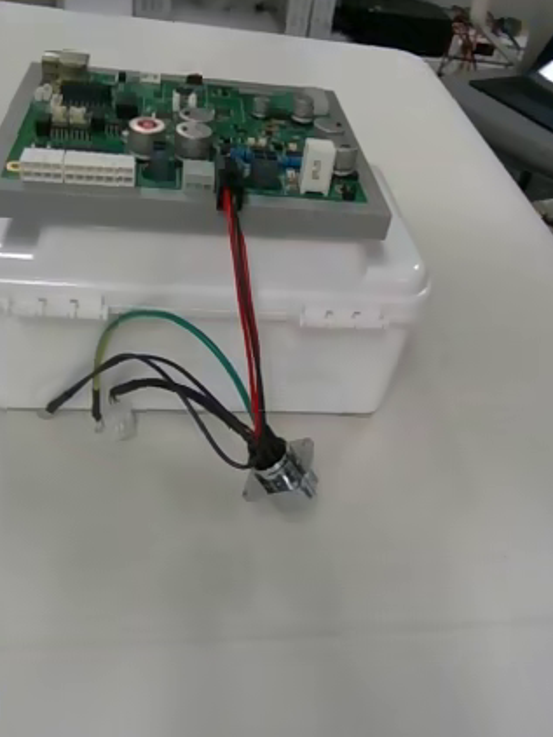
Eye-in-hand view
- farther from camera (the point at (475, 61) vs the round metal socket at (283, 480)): point at (475, 61)
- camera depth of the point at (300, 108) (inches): 15.5
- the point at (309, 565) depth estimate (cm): 35.8
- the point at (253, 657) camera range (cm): 32.0
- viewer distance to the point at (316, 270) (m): 0.356
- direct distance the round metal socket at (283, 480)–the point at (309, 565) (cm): 4.7
